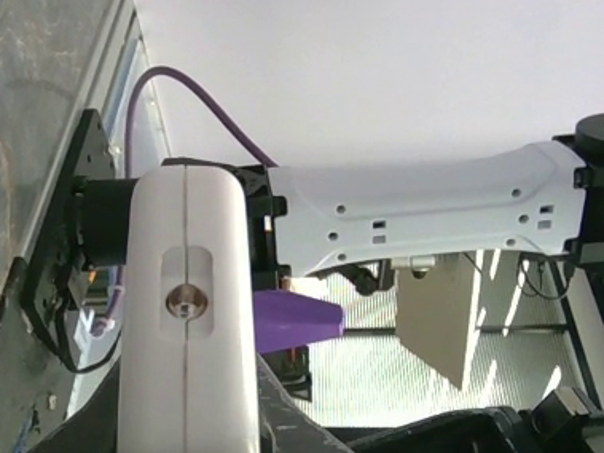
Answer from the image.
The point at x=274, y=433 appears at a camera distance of 11 cm.
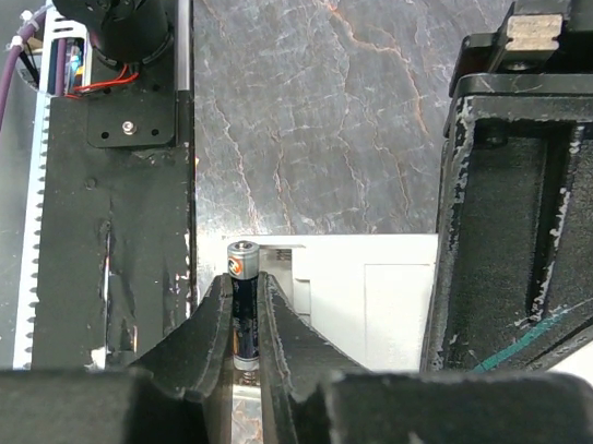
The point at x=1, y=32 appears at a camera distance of 39 cm.
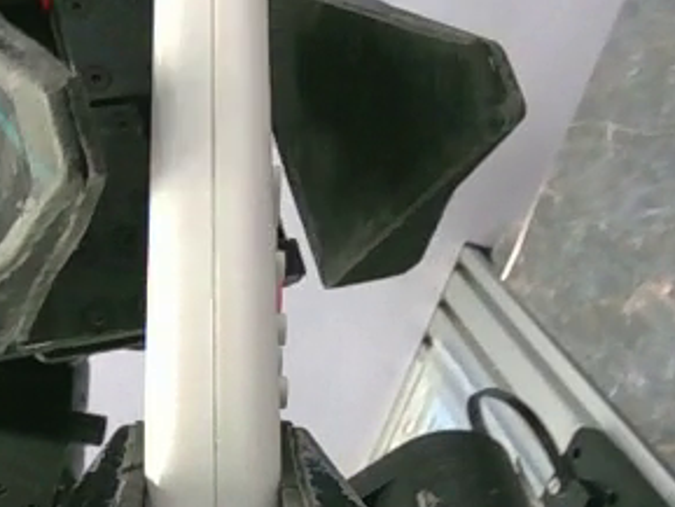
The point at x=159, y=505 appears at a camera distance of 11 cm.
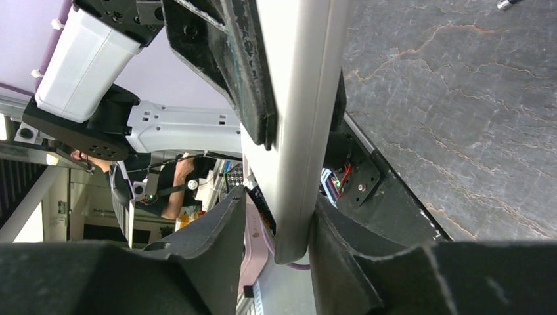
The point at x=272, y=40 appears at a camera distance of 7 cm.
